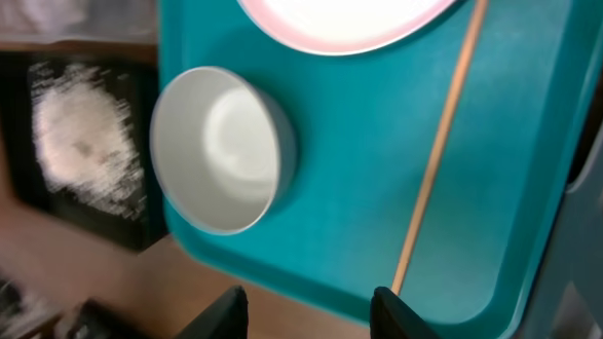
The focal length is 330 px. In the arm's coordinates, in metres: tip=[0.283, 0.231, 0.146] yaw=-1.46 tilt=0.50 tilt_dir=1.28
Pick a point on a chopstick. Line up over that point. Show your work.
Chopstick: at (459, 76)
Spot straight below the gripper: (408, 188)
Gap right in the image ≈ 0.025 m
Gap up in the image ≈ 0.072 m
Image right, in the arm's axes = (cos(yaw), sin(yaw)) = (cos(-1.46), sin(-1.46)) = (0.111, -0.994)
Image up, in the arm's axes = (-sin(yaw), cos(yaw)) = (0.994, 0.111)
Move = gap right · image right + gap up · image up = 0.025 · (0.111, -0.994) + 0.072 · (0.994, 0.111) = (0.074, -0.017) m
Target = tip + move = (0.283, 0.231) + (0.074, -0.017) = (0.357, 0.214) m
Length of the move = √(0.074² + (-0.017)²) = 0.076 m
Lined up before moving (within 0.02 m)? 0.076 ≥ 0.02, so no
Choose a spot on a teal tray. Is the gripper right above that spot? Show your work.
Teal tray: at (362, 101)
Spot straight below the gripper: (408, 188)
Gap right in the image ≈ -0.035 m
Gap up in the image ≈ 0.057 m
Image right, in the arm's axes = (cos(yaw), sin(yaw)) = (cos(-1.46), sin(-1.46)) = (0.111, -0.994)
Image up, in the arm's axes = (-sin(yaw), cos(yaw)) = (0.994, 0.111)
Move = gap right · image right + gap up · image up = -0.035 · (0.111, -0.994) + 0.057 · (0.994, 0.111) = (0.053, 0.041) m
Target = tip + move = (0.283, 0.231) + (0.053, 0.041) = (0.336, 0.272) m
Length of the move = √(0.053² + 0.041²) = 0.067 m
Lined up (within 0.02 m)? 0.067 ≥ 0.02, so no
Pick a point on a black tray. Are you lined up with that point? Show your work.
Black tray: at (136, 234)
Spot straight below the gripper: (408, 188)
Gap right in the image ≈ -0.278 m
Gap up in the image ≈ -0.083 m
Image right, in the arm's axes = (cos(yaw), sin(yaw)) = (cos(-1.46), sin(-1.46)) = (0.111, -0.994)
Image up, in the arm's axes = (-sin(yaw), cos(yaw)) = (0.994, 0.111)
Move = gap right · image right + gap up · image up = -0.278 · (0.111, -0.994) + (-0.083) · (0.994, 0.111) = (-0.113, 0.267) m
Target = tip + move = (0.283, 0.231) + (-0.113, 0.267) = (0.170, 0.498) m
Length of the move = √((-0.113)² + 0.267²) = 0.290 m
Lined up (within 0.02 m)? 0.290 ≥ 0.02, so no
